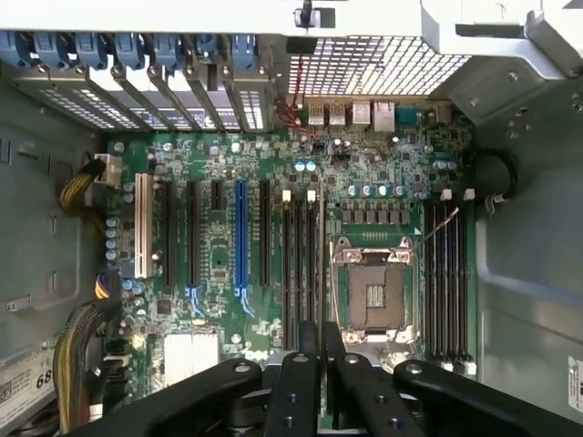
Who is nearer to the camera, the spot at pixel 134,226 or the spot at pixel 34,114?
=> spot at pixel 34,114
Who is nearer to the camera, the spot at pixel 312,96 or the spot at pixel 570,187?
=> spot at pixel 570,187
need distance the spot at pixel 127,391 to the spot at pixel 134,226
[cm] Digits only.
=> 14.1
